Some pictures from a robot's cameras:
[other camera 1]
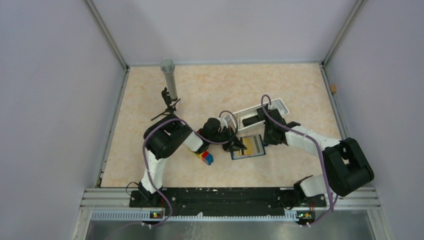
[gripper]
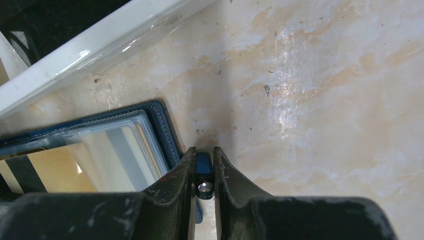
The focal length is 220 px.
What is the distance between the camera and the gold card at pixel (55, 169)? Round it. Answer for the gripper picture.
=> 15 centimeters
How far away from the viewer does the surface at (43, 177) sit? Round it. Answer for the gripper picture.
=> 15 centimeters
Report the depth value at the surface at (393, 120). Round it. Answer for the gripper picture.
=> 13 centimeters
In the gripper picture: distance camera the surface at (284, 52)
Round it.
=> 12 centimeters
